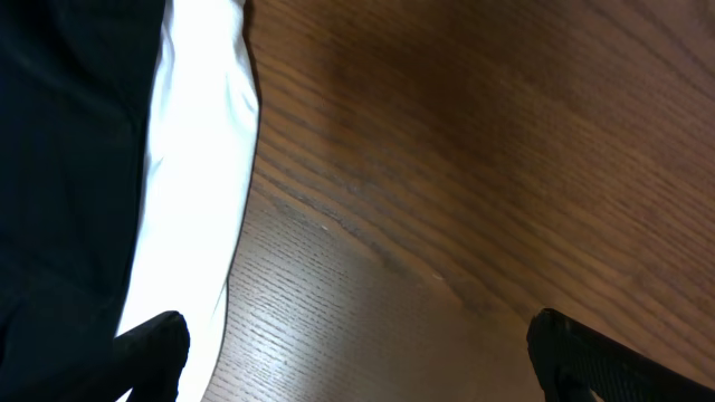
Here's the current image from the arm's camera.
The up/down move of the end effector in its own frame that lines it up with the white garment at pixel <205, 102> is 1.2 inches up.
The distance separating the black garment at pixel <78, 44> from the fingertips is 8.5 inches.
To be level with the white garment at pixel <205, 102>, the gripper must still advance 5.6 inches.
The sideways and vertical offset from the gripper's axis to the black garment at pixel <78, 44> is 6.0 inches to the left and 2.5 inches up.
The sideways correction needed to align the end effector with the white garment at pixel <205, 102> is 3.5 inches to the left.
